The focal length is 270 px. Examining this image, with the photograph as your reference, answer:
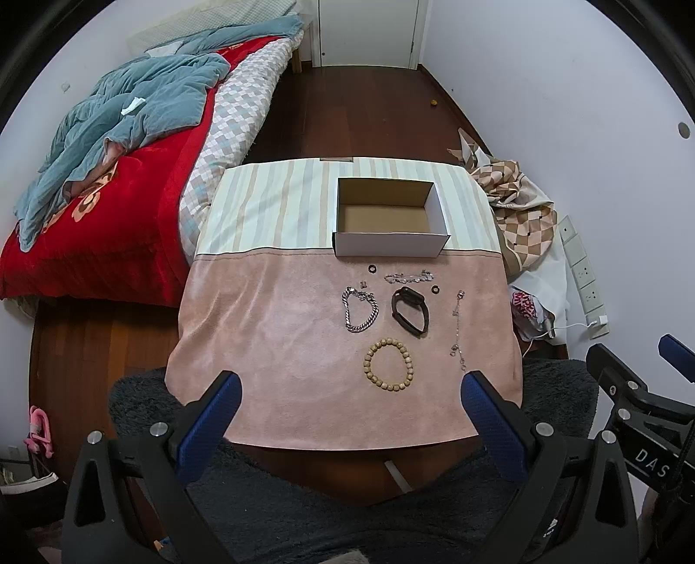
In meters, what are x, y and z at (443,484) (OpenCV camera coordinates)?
(0.126, 0.259, 0.279)

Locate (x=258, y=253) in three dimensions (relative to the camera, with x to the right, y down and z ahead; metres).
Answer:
(-0.157, -0.071, 0.430)

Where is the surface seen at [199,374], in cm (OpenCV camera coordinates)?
(-23.3, 12.3, 34.9)

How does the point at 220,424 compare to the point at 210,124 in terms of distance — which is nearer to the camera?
the point at 220,424

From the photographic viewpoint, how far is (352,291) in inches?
16.12

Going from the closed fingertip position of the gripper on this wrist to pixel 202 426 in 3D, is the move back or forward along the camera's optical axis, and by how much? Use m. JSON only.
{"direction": "back", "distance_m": 0.059}

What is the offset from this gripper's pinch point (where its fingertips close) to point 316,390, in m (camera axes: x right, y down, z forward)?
(-0.047, 0.098, 0.222)

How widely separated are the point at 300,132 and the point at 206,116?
77.4 centimetres

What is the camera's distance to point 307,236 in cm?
44.5

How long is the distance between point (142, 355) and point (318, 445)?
2.839ft

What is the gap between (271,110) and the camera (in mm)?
1327

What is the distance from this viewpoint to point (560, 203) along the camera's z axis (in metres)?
0.704

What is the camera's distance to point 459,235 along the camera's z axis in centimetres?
45.6

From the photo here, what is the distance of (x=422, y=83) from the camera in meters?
1.541

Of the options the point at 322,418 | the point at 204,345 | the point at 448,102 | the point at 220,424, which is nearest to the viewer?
the point at 220,424

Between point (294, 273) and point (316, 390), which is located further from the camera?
point (294, 273)

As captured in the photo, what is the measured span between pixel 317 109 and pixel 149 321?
4.766 feet

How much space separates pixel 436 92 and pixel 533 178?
1226 mm

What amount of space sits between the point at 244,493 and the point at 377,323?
302 millimetres

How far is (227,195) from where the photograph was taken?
0.481m

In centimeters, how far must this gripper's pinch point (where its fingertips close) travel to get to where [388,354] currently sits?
25.5

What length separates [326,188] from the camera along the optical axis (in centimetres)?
48.7

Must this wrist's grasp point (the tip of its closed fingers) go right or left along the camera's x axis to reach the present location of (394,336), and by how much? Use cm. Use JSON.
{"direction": "right", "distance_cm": 6.4}

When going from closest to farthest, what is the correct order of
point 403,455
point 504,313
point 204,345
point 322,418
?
point 322,418
point 204,345
point 504,313
point 403,455

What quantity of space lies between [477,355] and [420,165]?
1.344 ft

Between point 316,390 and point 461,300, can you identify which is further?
point 461,300

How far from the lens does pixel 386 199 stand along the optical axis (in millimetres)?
460
